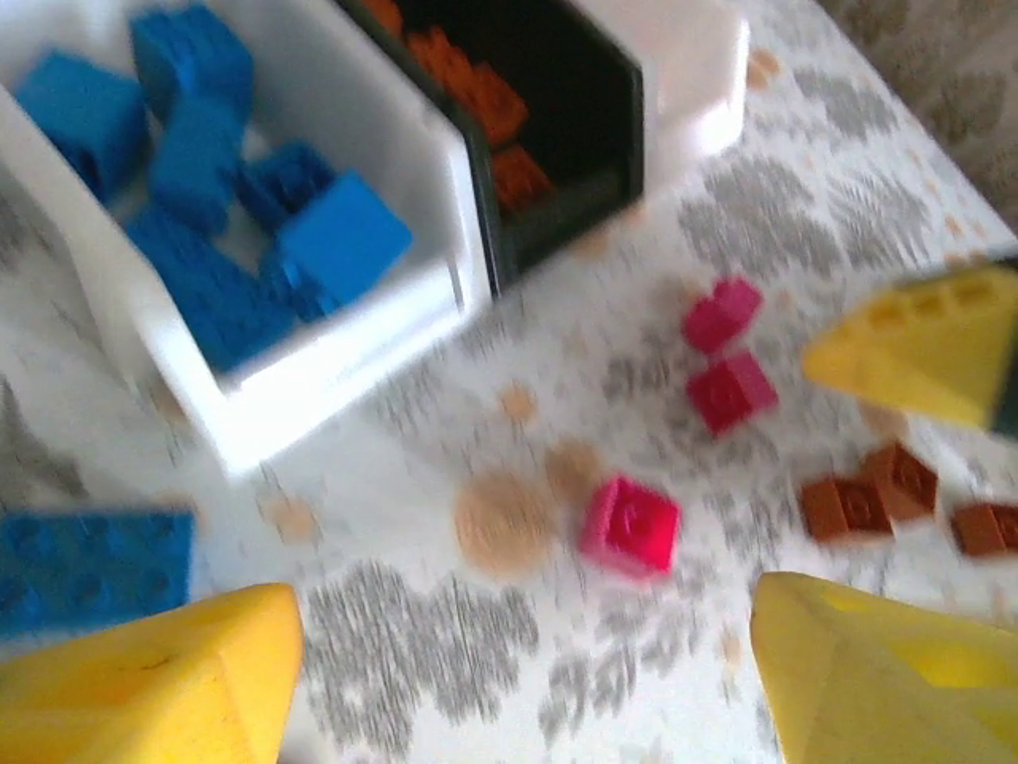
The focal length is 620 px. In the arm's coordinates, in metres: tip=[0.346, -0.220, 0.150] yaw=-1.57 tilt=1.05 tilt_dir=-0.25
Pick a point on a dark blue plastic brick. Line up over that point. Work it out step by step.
Dark blue plastic brick: at (188, 54)
Where the gripper would land: (365, 689)
Error right in the picture ≈ -0.102 m
Error up in the picture ≈ 0.209 m
Picture right, in the arm's axes = (cos(yaw), sin(yaw)) = (cos(-1.57), sin(-1.57)) = (0.001, -1.000)
Picture up, in the arm's axes = (-sin(yaw), cos(yaw)) = (1.000, 0.001)
Move = error right × picture right + error up × picture up = -0.102 × (0.001, -1.000) + 0.209 × (1.000, 0.001) = (0.209, 0.102) m
Target = tip + move = (0.346, -0.220) + (0.209, 0.102) = (0.555, -0.118) m
Distance to move = √(0.209² + 0.102²) = 0.233 m
Lined up already (within 0.02 m)? 0.233 ≥ 0.02, so no
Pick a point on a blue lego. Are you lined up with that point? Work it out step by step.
Blue lego: at (86, 107)
Where the gripper would land: (365, 689)
Error right in the picture ≈ -0.126 m
Error up in the picture ≈ 0.175 m
Picture right, in the arm's axes = (cos(yaw), sin(yaw)) = (cos(-1.57), sin(-1.57)) = (0.001, -1.000)
Picture up, in the arm's axes = (-sin(yaw), cos(yaw)) = (1.000, 0.001)
Move = error right × picture right + error up × picture up = -0.126 × (0.001, -1.000) + 0.175 × (1.000, 0.001) = (0.175, 0.126) m
Target = tip + move = (0.346, -0.220) + (0.175, 0.126) = (0.521, -0.094) m
Distance to move = √(0.175² + 0.126²) = 0.216 m
Lined up (within 0.02 m)? 0.216 ≥ 0.02, so no
